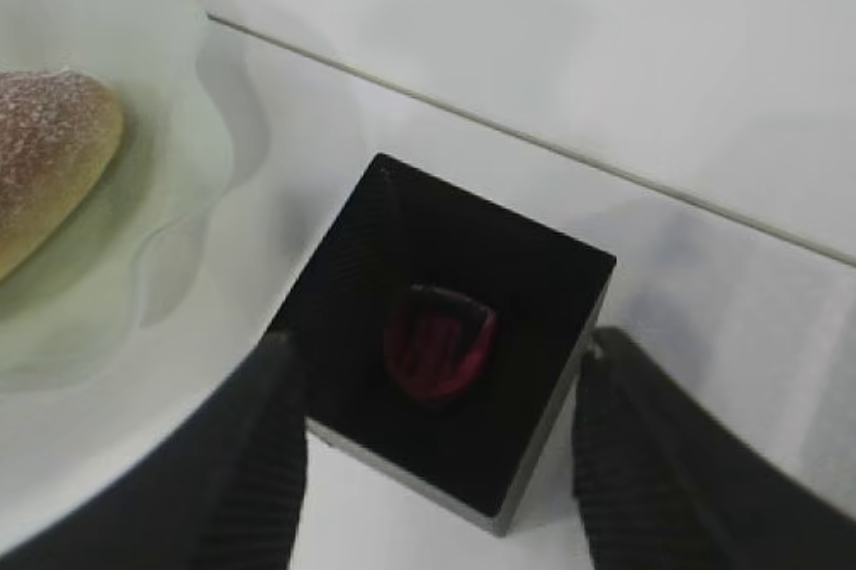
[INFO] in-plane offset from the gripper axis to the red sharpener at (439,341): 0.4 centimeters to the right, 10.3 centimeters down.
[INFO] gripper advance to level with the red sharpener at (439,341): 14.7 centimeters.
